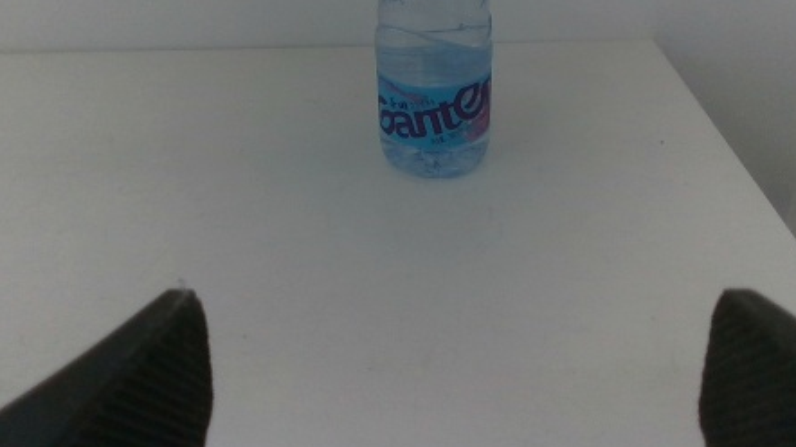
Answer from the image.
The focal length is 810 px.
| TCP approach distance the bottle seen at [433, 35] | 12.3 inches |
